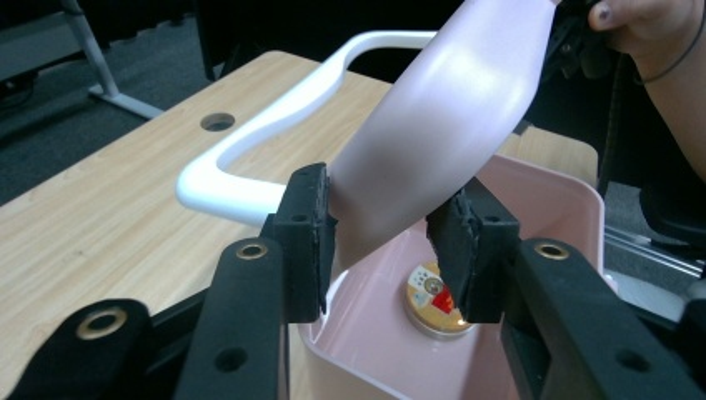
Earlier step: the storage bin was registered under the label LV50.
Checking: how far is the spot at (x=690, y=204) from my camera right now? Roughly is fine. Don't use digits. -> sixteen inches
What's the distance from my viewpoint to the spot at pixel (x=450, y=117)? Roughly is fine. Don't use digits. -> three inches
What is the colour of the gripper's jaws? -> The gripper's jaws are black.
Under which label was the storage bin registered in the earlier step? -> The storage bin was registered under the label LV50.
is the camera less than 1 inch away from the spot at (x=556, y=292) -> no
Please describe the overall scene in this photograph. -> A black gripper holds a smooth, pale pink object above an open pink container on a light wooden table. A round, gold-coloured item with a red and white marking lies inside the container, and a white handle extends to the left. Part of a person's hand is visible at the upper right, and the background is dark.
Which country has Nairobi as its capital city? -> Nairobi is the capital city of Kenya.
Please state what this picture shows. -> The picture shows a black two-jawed gripper grasping a pale pink object over an open pink container with a round item inside it.
